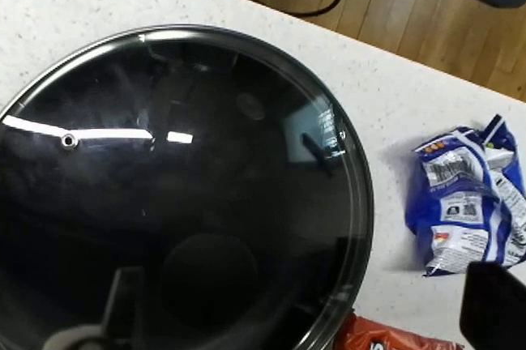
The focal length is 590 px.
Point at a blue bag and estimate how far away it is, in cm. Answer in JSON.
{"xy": [467, 215], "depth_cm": 47.7}
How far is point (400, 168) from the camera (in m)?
0.49
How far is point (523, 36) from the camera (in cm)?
154.1
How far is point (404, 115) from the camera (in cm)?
47.7
